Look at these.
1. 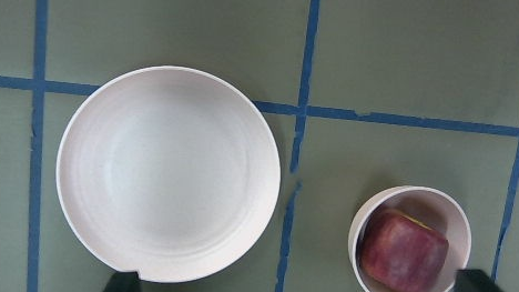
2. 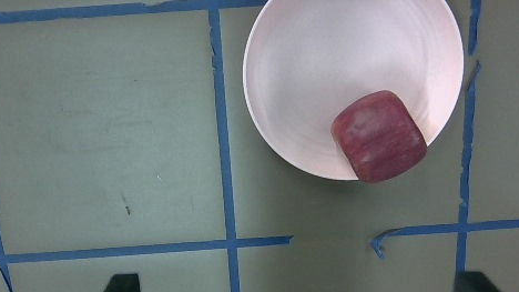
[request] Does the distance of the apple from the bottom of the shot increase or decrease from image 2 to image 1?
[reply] decrease
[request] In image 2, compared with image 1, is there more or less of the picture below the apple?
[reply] more
